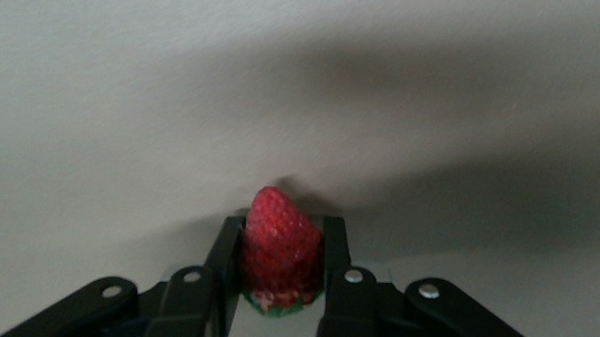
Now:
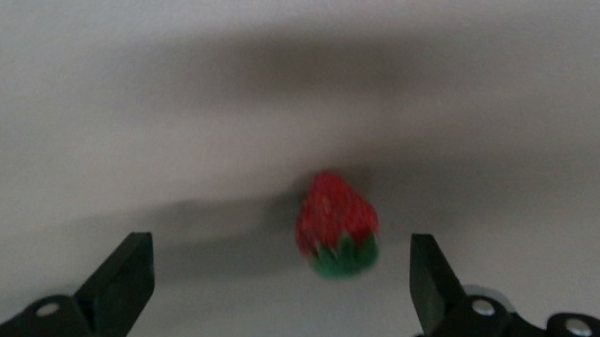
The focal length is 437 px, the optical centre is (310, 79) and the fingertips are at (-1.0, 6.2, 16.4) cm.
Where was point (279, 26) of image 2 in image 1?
[322, 32]
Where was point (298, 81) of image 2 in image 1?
[349, 92]
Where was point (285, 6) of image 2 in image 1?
[327, 9]
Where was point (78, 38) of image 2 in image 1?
[118, 63]
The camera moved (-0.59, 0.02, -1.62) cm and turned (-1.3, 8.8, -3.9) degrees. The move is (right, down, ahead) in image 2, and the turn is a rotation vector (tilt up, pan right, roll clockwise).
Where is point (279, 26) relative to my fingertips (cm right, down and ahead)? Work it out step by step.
Match in image 1: (322, 32)
Lens distortion: small
With the camera's turn undone = (322, 32) rotated by (1.3, -8.8, 3.9) degrees = (258, 20)
Parallax in x = 258 - 279 = -21 px
Pixels from centre = 258 - 310 = -52 px
Depth = (focal length · move right - pixels from centre · move ahead) / parallax = (437 · (-0.59) - (-52) · (-1.62)) / (-21) = (-257.83 - 84.24) / (-21) = -342.07 / (-21) = 16.3 cm
Right of the camera = (x - centre x) · depth / focal length = (279 - 310) · 16.3 / 437 = -1.2 cm
Down from the camera = (y - centre y) · depth / focal length = (26 - 79) · 16.3 / 437 = -2.0 cm
Offset = (right, down, depth) - fingertips = (-1.2, -2.0, 16.3) - (-1.0, 6.2, 16.4) = (-0.2, -8.2, -0.1) cm
Would closing now pinch that exact spot? no
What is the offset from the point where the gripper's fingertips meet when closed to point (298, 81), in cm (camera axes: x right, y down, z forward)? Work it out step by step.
Match in image 1: (349, 92)
Lens distortion: small
With the camera's turn undone = (349, 92) rotated by (1.3, -8.8, 3.9) degrees = (281, 82)
Parallax in x = 281 - 298 = -17 px
Pixels from centre = 281 - 310 = -29 px
Depth = (focal length · move right - pixels from centre · move ahead) / parallax = (437 · (-0.59) - (-29) · (-1.62)) / (-17) = (-257.83 - 46.98) / (-17) = -304.81 / (-17) = 17.9 cm
Right of the camera = (x - centre x) · depth / focal length = (298 - 310) · 17.9 / 437 = -0.5 cm
Down from the camera = (y - centre y) · depth / focal length = (81 - 79) · 17.9 / 437 = 0.1 cm
Offset = (right, down, depth) - fingertips = (-0.5, 0.1, 17.9) - (-1.0, 6.2, 16.4) = (0.5, -6.1, 1.5) cm
Would closing now pinch that exact spot? no
